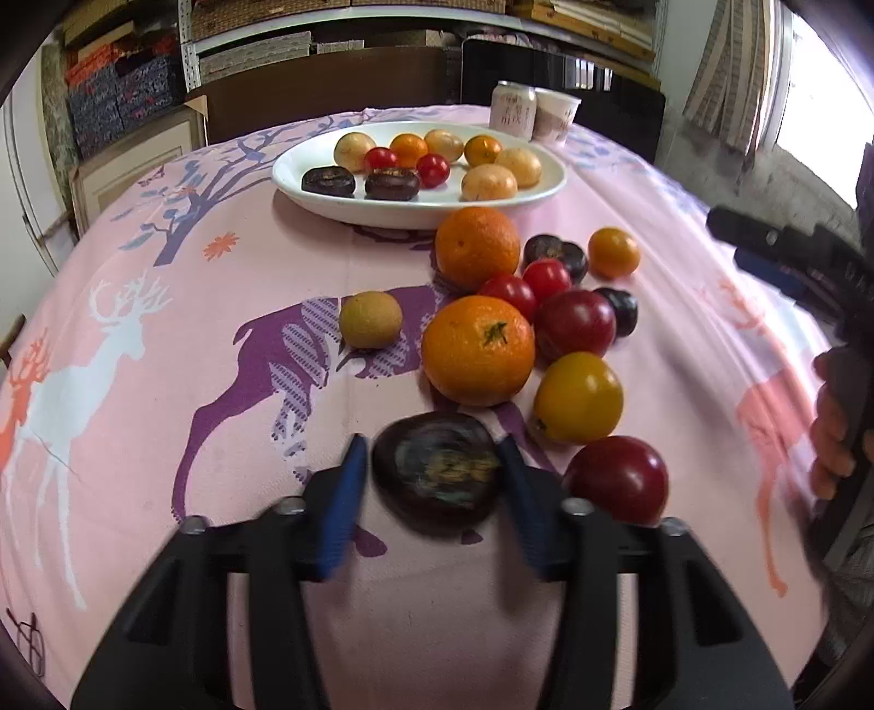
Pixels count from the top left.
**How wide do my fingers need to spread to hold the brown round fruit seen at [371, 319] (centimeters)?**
Around 2.9 centimeters, I'd say.

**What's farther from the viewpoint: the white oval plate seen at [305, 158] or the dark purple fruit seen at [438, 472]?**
The white oval plate, I'd say.

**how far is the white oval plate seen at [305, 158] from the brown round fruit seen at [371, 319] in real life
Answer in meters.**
I get 0.236 meters.

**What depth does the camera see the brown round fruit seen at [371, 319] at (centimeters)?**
Its depth is about 14.4 centimeters.

